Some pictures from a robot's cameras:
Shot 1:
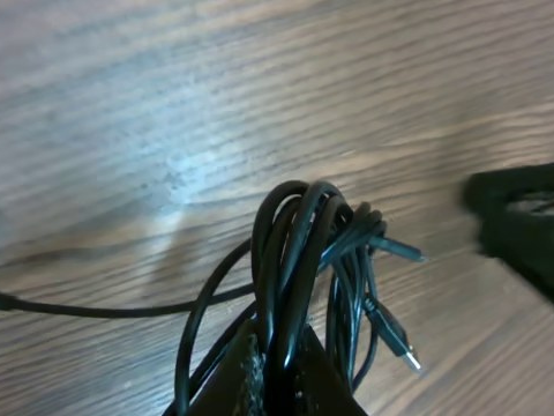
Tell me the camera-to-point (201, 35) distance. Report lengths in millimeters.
214 millimetres, roughly.
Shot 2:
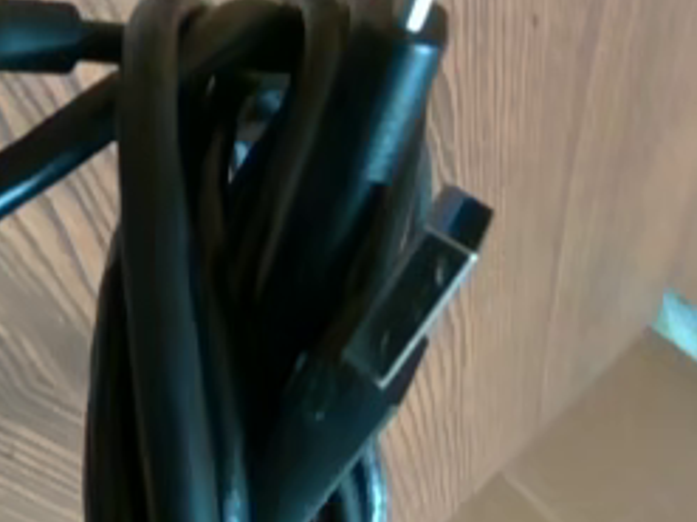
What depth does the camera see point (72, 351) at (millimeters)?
It's roughly 301 millimetres from the lens.
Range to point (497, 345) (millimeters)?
Estimated at 649 millimetres.
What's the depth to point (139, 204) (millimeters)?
That's 75 millimetres.
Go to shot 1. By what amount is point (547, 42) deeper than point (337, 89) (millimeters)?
Point (547, 42) is 78 millimetres farther back.
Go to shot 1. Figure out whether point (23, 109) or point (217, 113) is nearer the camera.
That would be point (23, 109).
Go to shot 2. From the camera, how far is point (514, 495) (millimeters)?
Roughly 913 millimetres.
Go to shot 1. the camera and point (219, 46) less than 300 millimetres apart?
Yes
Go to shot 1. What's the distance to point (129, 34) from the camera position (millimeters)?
Looks like 200 millimetres.
